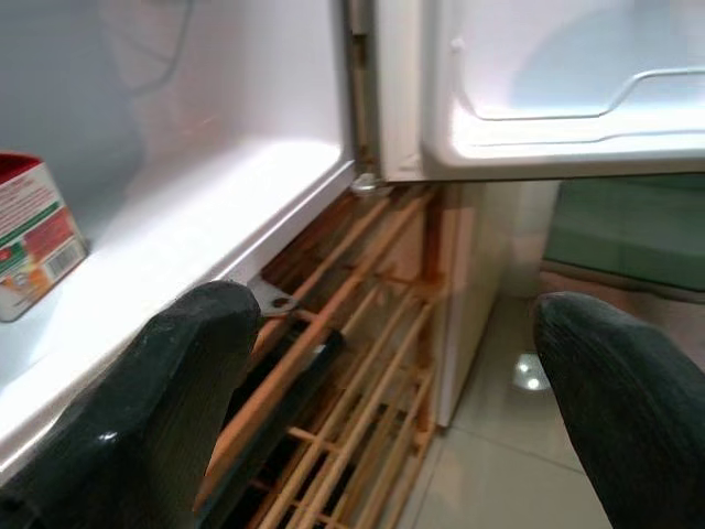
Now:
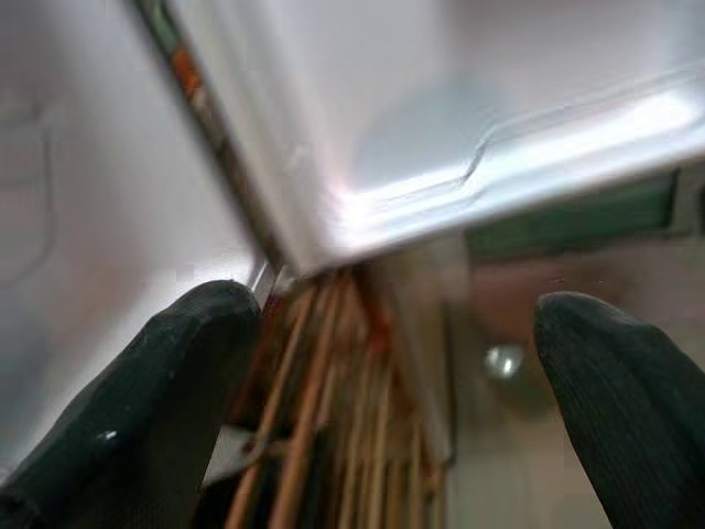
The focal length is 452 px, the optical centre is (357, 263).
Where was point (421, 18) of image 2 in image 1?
out of view
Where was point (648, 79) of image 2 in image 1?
out of view
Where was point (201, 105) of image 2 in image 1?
out of view
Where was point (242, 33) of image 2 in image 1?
out of view
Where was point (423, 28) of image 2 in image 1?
out of view
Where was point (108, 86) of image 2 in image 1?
out of view
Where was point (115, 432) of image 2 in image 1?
on the gripper
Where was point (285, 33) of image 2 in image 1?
out of view
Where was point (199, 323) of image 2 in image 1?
on the gripper
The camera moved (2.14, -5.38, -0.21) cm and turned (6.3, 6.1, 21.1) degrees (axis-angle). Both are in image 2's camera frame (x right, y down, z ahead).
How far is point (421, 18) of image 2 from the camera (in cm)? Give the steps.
In image 1: out of view, so can't triangulate
Estimated depth ≈ 30.8 cm
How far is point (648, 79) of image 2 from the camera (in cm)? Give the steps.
In image 1: out of view, so can't triangulate
Estimated depth ≈ 33.4 cm
